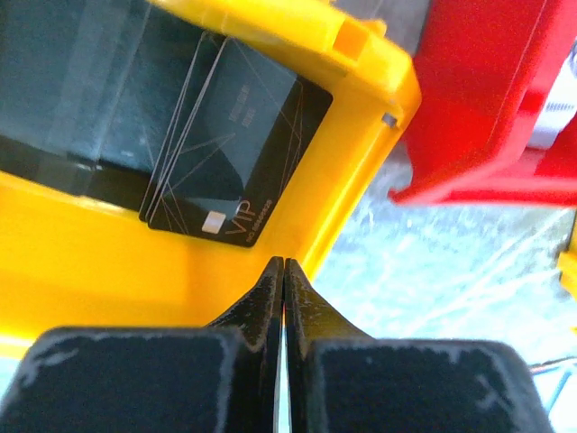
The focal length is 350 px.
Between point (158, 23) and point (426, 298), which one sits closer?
point (158, 23)

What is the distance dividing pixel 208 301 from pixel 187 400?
0.416 feet

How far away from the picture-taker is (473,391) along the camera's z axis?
0.029 meters

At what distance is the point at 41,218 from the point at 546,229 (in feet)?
0.973

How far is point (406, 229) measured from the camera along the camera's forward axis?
0.213 metres

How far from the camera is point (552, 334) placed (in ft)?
1.000

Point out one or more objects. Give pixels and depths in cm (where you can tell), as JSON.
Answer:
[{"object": "red bin", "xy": [505, 100]}, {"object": "yellow bin", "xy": [361, 135], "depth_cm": 12.9}]

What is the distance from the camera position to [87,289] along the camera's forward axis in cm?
13.6

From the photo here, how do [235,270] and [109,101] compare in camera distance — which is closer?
[109,101]

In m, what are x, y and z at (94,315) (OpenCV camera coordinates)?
(-0.073, 0.036, 0.132)

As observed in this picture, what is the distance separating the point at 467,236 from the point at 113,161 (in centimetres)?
20.9

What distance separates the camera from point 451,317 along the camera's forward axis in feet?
0.862

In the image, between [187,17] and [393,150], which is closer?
[187,17]

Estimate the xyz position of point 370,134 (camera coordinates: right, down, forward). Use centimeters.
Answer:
(3.0, -3.0, 12.6)

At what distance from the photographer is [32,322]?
0.122m

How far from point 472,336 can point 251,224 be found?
21.9 centimetres

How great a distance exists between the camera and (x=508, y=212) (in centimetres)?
22.4

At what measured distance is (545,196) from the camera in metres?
0.185
